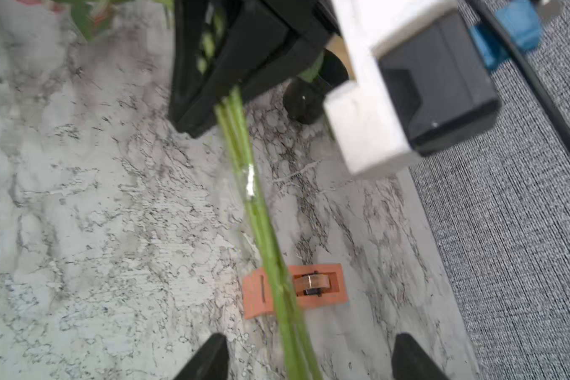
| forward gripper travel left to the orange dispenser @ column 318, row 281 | 19 cm |
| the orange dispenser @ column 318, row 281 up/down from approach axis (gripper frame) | down by 15 cm |
